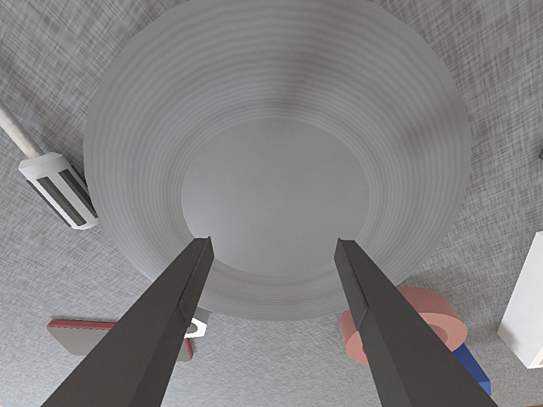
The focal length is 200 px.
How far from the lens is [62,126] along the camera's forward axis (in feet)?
0.379

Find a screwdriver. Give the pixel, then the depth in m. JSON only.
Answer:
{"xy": [52, 176], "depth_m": 0.113}

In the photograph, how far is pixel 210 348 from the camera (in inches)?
10.15

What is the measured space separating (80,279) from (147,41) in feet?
0.703

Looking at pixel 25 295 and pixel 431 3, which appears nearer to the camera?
pixel 431 3

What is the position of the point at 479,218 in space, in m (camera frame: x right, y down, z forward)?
(0.147, 0.011, 0.144)

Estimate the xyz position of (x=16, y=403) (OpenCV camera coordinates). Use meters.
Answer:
(-0.496, 0.389, 0.396)

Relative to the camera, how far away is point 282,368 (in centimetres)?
28.7

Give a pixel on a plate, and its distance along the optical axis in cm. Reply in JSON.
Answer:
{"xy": [277, 148], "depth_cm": 11.6}

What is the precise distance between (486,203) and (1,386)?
2.330 feet

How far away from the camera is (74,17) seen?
0.091m

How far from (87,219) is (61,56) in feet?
0.289

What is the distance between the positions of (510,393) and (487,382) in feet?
0.839

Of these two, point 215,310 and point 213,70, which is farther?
point 215,310

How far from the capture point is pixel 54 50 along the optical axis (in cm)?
9.7

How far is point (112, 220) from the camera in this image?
130 millimetres

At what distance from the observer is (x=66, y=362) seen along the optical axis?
28.9cm

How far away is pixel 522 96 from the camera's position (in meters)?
0.104

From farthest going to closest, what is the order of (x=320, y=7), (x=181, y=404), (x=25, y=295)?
(x=181, y=404), (x=25, y=295), (x=320, y=7)
